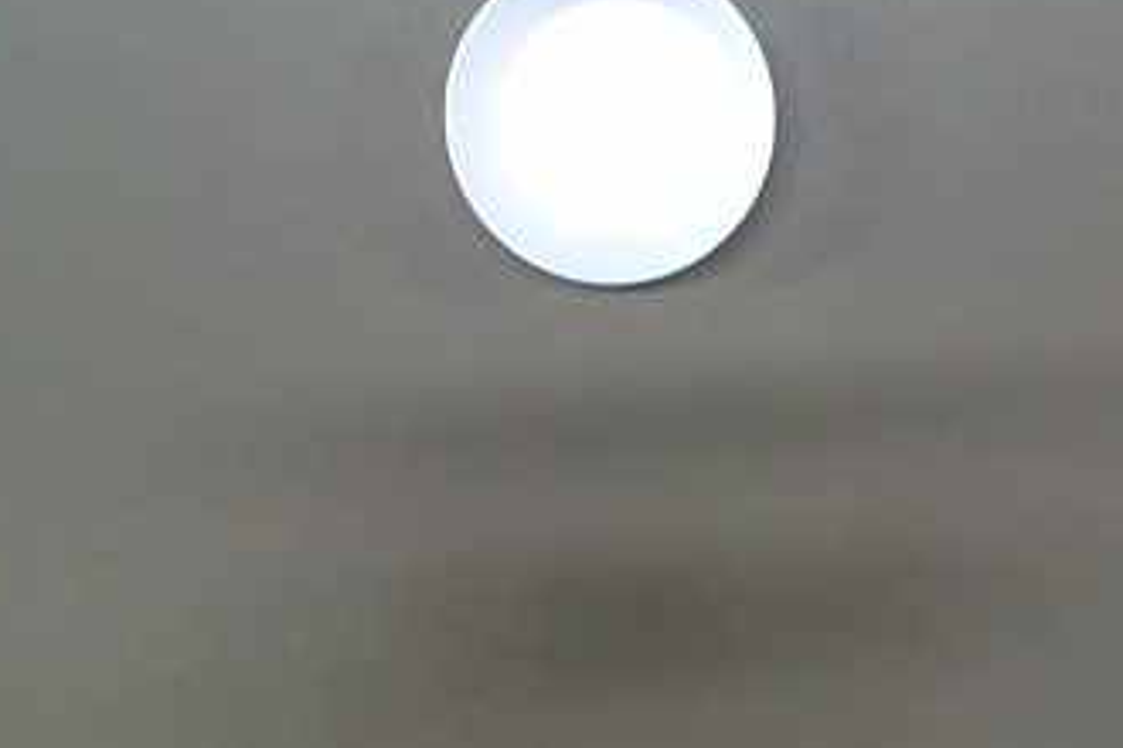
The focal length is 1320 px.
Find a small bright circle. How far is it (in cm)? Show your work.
Position in the image: (607, 86)
Opposite edges: (447, 117), (774, 117)
Size in the image = 774 - 447 = 327 px
Actual size ≈ 12.3 cm
Depth = focal length * actual size / size in the image = 1320 * 12.3 / 327 = 49.7 cm
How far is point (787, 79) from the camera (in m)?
0.515
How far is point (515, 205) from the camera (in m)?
0.514
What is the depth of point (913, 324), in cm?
53.1
